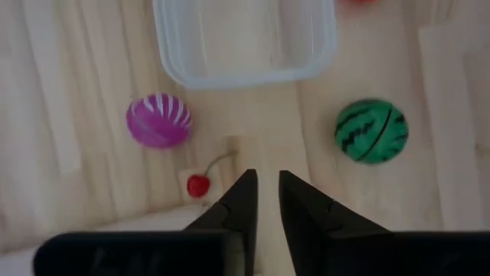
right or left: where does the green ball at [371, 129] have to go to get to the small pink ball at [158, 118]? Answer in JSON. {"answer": "left"}
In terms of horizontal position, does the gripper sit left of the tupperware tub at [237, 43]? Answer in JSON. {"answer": false}
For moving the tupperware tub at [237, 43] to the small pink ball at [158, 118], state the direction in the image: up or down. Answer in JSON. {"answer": "down"}
